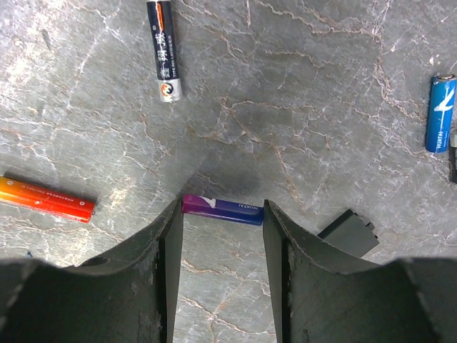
<question>Which side of the fingers is the red battery located at (23, 194) on, and how far over?</question>
<answer>9.0 centimeters to the left</answer>
<question>What is the fingertip distance to the blue battery located at (443, 85)?</question>
<answer>~13.0 centimeters</answer>
<question>sideways offset the blue-and-purple battery located at (197, 205) vs gripper</question>
<answer>1.3 centimeters to the left</answer>
